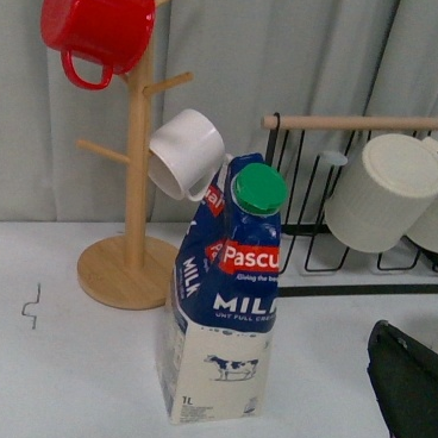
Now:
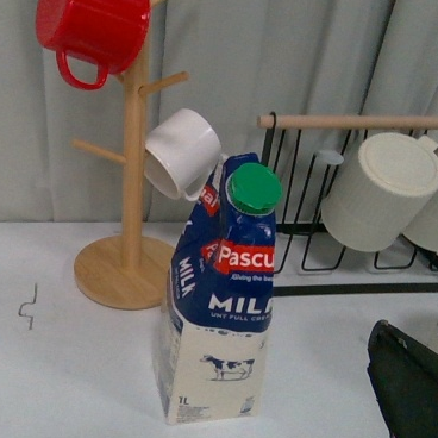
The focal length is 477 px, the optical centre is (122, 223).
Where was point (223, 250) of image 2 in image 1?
[228, 250]
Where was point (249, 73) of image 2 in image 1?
[253, 73]
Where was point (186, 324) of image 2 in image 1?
[190, 324]
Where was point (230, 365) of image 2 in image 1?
[234, 366]
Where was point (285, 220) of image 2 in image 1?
[288, 221]
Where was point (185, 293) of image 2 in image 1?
[189, 293]
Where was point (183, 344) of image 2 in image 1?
[188, 344]
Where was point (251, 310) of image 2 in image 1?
[256, 310]
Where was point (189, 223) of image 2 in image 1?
[193, 223]
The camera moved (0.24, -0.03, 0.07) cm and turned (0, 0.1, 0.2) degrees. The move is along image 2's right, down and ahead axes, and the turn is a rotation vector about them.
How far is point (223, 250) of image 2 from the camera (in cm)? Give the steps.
In image 1: (228, 250)
Lens distortion: small
Corrected for the turn = (228, 250) rotated by (0, -0.1, -0.2) degrees = (227, 250)
Parallax in x = 227 - 223 = 4 px, too small to triangulate
Depth ≈ 28.1 cm
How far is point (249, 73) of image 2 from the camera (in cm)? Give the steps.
In image 1: (253, 73)
Lens distortion: small
Corrected for the turn = (253, 73) rotated by (0, -0.1, -0.2) degrees = (252, 73)
Parallax in x = 252 - 249 = 3 px, too small to triangulate
Depth ≈ 50.4 cm
